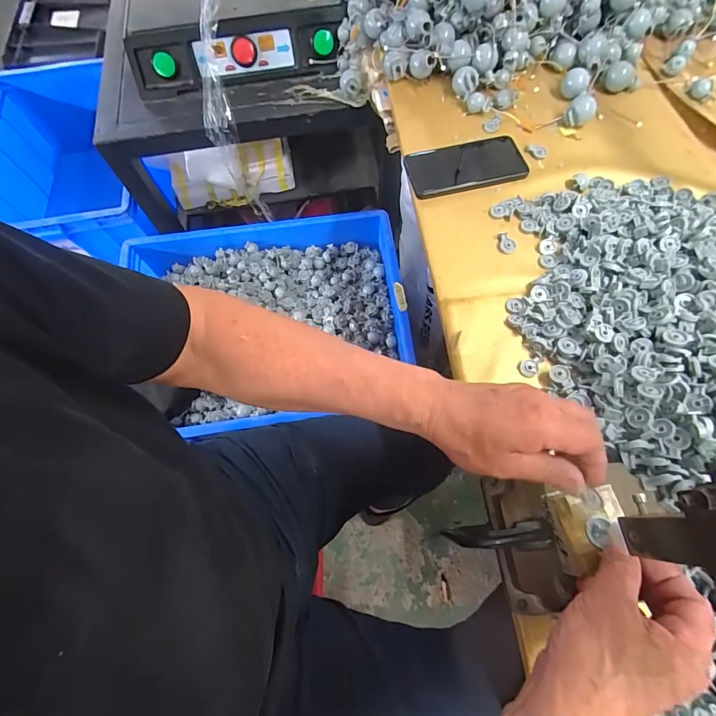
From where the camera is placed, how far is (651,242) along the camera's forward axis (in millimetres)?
416

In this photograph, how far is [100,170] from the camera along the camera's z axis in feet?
3.921

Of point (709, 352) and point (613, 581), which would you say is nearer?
point (613, 581)

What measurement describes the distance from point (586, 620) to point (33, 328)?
36.2 centimetres

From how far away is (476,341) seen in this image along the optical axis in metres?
0.434

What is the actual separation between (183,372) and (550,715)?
0.340 meters

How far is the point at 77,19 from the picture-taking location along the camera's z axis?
3.658ft

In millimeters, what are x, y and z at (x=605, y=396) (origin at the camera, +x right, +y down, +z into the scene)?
(237, 37, 372)

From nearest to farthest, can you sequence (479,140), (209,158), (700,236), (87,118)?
(700,236), (479,140), (209,158), (87,118)

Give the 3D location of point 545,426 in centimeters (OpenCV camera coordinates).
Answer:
(13.6, 5.0, 28.3)

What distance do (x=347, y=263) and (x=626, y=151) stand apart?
498 millimetres

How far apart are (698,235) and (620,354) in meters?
0.160

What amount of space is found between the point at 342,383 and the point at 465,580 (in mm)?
892

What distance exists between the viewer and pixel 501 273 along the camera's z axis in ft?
1.525

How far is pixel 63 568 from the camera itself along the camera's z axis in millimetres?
194

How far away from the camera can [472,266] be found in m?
0.470

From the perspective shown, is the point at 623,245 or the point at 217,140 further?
the point at 217,140

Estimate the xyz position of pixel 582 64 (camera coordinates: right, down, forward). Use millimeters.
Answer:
(314, -411, 544)

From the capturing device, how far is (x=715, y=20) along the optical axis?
0.568 meters

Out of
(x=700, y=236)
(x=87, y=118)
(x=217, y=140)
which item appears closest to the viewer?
(x=700, y=236)

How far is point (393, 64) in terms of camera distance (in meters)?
0.588

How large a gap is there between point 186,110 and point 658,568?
36.25 inches

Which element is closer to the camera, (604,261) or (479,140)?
(604,261)
